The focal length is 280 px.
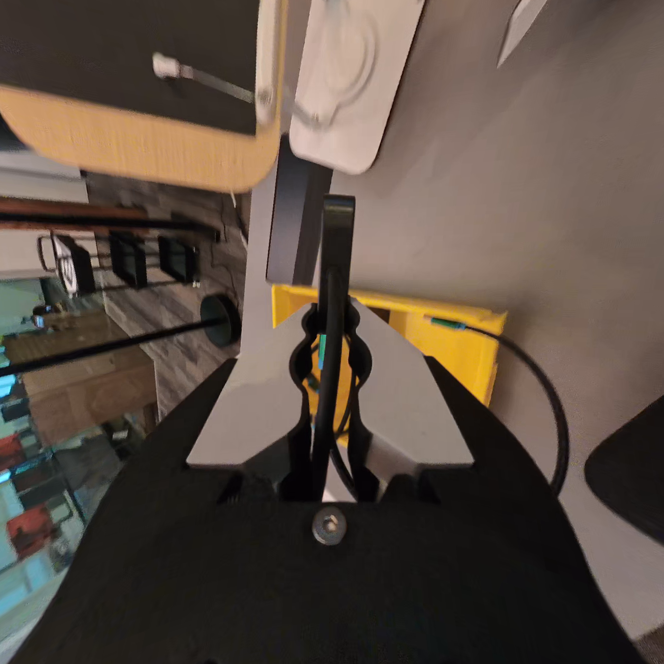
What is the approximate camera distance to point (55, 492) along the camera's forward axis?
3.818 metres

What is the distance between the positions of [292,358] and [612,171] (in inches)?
13.52

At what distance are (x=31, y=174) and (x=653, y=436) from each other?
164.54 inches

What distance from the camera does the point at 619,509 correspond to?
0.961 feet

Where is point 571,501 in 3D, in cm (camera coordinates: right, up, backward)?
(28.7, -20.4, -33.4)

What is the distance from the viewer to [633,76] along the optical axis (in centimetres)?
23.0

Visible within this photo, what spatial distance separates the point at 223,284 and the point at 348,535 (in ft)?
6.554

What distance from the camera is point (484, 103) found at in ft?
0.958

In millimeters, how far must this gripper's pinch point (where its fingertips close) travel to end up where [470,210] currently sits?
267

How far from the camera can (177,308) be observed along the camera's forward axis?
7.791 ft

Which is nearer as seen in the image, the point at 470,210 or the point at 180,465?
the point at 180,465

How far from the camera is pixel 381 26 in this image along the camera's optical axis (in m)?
0.327

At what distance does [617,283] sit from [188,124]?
43.1 cm

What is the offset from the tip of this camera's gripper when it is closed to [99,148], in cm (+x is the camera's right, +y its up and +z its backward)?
(-21.5, 15.4, -10.5)

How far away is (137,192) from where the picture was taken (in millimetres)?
2288

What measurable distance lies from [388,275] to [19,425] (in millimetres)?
6234

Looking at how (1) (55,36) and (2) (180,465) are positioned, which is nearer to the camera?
(2) (180,465)

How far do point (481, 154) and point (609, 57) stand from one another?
106 millimetres

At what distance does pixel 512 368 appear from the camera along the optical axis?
13.29 inches

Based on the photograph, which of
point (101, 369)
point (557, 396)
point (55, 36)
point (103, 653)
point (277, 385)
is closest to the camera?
point (103, 653)

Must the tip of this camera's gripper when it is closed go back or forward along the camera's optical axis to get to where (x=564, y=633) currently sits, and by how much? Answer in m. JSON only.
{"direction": "back", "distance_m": 0.113}

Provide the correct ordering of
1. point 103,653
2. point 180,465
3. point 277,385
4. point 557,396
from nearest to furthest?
point 103,653
point 180,465
point 277,385
point 557,396

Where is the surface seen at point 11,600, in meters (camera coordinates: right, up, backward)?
(-3.649, -3.062, -3.173)

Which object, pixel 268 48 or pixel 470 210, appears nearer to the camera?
pixel 268 48

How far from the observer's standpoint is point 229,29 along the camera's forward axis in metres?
0.233

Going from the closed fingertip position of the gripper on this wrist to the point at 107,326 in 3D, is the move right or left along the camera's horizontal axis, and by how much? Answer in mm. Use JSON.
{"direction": "left", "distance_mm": 2708}

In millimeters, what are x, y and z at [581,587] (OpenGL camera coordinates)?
(41, -42, -45)
